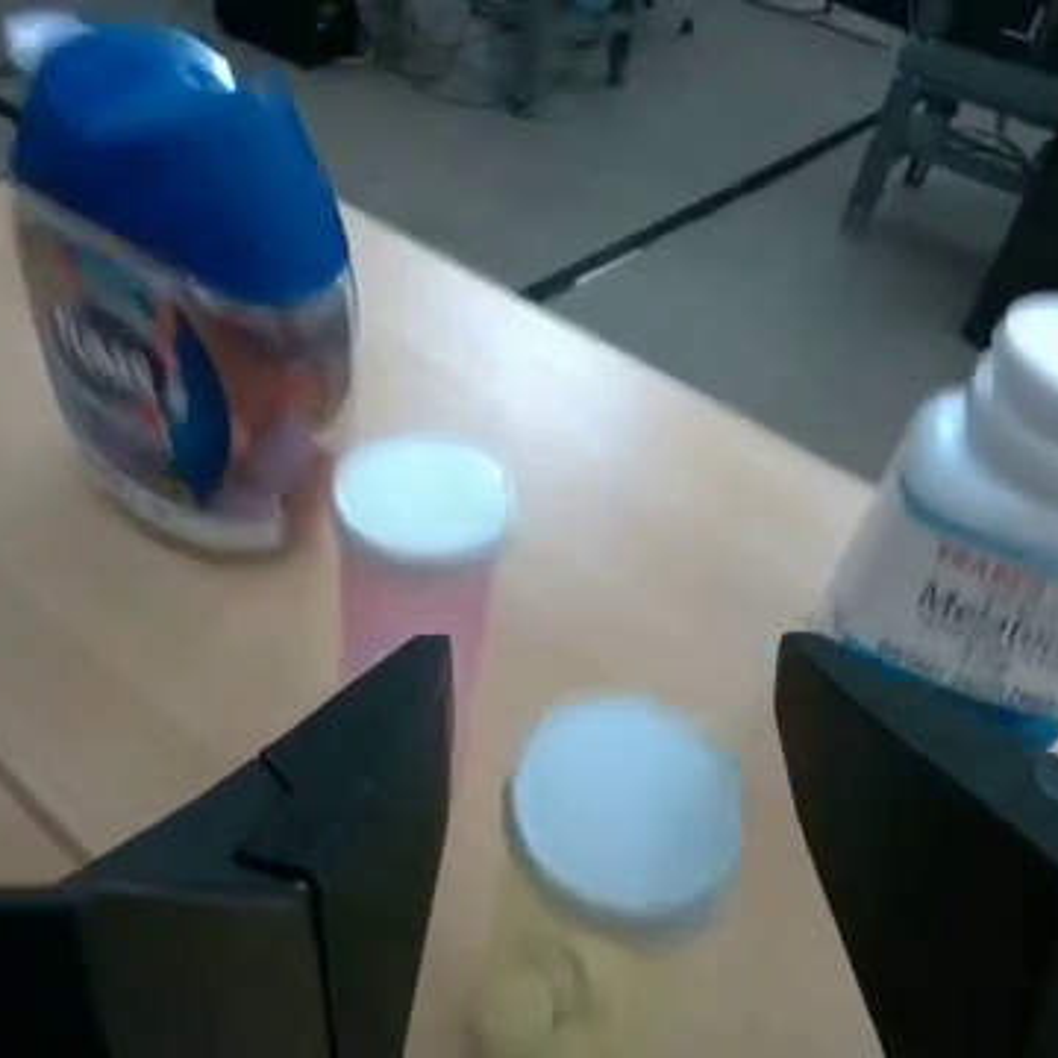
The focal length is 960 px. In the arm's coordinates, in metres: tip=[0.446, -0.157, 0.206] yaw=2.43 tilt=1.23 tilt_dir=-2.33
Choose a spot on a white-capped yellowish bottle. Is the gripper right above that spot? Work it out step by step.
White-capped yellowish bottle: pixel (618, 800)
Where the gripper would land: (634, 716)
Error right in the image ≈ -0.002 m
Error up in the image ≈ -0.011 m
Image right, in the arm's axes = (cos(yaw), sin(yaw)) = (cos(2.43), sin(2.43)) = (-0.757, 0.653)
Image up, in the arm's axes = (-sin(yaw), cos(yaw)) = (-0.653, -0.757)
Move = error right × image right + error up × image up = -0.002 × (-0.757, 0.653) + (-0.011) × (-0.653, -0.757) = (0.009, 0.007) m
Target = tip + move = (0.446, -0.157) + (0.009, 0.007) = (0.455, -0.150) m
Length of the move = √(0.009² + 0.007²) = 0.011 m
Lined up (within 0.02 m)? 0.011 < 0.02, so yes
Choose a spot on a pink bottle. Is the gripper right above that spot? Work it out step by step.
Pink bottle: pixel (412, 530)
Where the gripper would land: (634, 716)
Error right in the image ≈ -0.029 m
Error up in the image ≈ 0.029 m
Image right, in the arm's axes = (cos(yaw), sin(yaw)) = (cos(2.43), sin(2.43)) = (-0.757, 0.653)
Image up, in the arm's axes = (-sin(yaw), cos(yaw)) = (-0.653, -0.757)
Move = error right × image right + error up × image up = -0.029 × (-0.757, 0.653) + 0.029 × (-0.653, -0.757) = (0.003, -0.041) m
Target = tip + move = (0.446, -0.157) + (0.003, -0.041) = (0.449, -0.198) m
Length of the move = √(0.003² + (-0.041)²) = 0.041 m
Lined up (within 0.02 m)? 0.041 ≥ 0.02, so no
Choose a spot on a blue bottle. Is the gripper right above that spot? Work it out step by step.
Blue bottle: pixel (177, 280)
Where the gripper would land: (634, 716)
Error right in the image ≈ -0.073 m
Error up in the image ≈ 0.076 m
Image right, in the arm's axes = (cos(yaw), sin(yaw)) = (cos(2.43), sin(2.43)) = (-0.757, 0.653)
Image up, in the arm's axes = (-sin(yaw), cos(yaw)) = (-0.653, -0.757)
Move = error right × image right + error up × image up = -0.073 × (-0.757, 0.653) + 0.076 × (-0.653, -0.757) = (0.006, -0.105) m
Target = tip + move = (0.446, -0.157) + (0.006, -0.105) = (0.452, -0.262) m
Length of the move = √(0.006² + (-0.105)²) = 0.105 m
Lined up (within 0.02 m)? 0.105 ≥ 0.02, so no
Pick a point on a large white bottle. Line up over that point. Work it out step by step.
Large white bottle: pixel (1038, 545)
Where the gripper would land: (634, 716)
Error right in the image ≈ 0.071 m
Error up in the image ≈ 0.045 m
Image right, in the arm's axes = (cos(yaw), sin(yaw)) = (cos(2.43), sin(2.43)) = (-0.757, 0.653)
Image up, in the arm's axes = (-sin(yaw), cos(yaw)) = (-0.653, -0.757)
Move = error right × image right + error up × image up = 0.071 × (-0.757, 0.653) + 0.045 × (-0.653, -0.757) = (-0.083, 0.012) m
Target = tip + move = (0.446, -0.157) + (-0.083, 0.012) = (0.363, -0.145) m
Length of the move = √((-0.083)² + 0.012²) = 0.084 m
Lined up before the move (within 0.02 m)? 0.084 ≥ 0.02, so no
